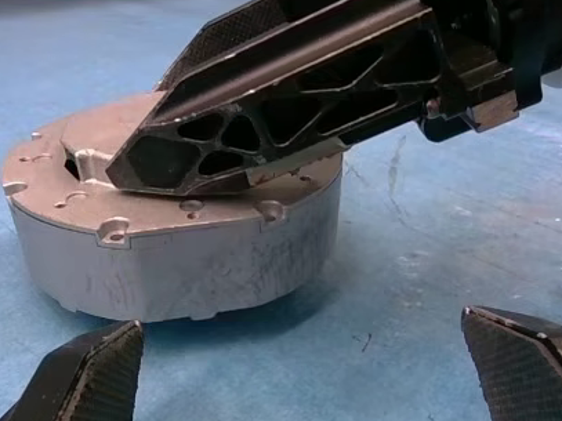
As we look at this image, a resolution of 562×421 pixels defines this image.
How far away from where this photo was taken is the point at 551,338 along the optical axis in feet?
0.262

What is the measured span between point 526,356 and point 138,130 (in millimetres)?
85

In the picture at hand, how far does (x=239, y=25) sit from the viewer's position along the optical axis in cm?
16.3

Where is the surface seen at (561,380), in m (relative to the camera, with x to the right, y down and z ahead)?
(0.038, 0.023, 0.073)

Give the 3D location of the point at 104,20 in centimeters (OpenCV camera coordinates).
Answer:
(-14.0, -15.0, 43.7)

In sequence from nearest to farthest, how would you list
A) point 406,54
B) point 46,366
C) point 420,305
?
point 46,366 < point 406,54 < point 420,305

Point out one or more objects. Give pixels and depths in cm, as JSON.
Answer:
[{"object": "motor housing", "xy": [176, 262], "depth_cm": 11.9}]

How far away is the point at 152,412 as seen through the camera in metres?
0.110

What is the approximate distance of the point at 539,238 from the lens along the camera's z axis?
185 millimetres

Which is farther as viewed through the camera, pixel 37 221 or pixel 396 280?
pixel 396 280

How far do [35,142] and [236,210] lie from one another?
7.1 cm

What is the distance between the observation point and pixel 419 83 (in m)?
0.109

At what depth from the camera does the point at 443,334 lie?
0.139m

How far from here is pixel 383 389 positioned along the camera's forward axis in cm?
12.1

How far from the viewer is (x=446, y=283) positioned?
0.159m

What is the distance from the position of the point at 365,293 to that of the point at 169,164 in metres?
0.066

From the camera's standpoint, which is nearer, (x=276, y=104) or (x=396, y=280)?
(x=276, y=104)

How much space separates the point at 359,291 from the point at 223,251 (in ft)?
0.160
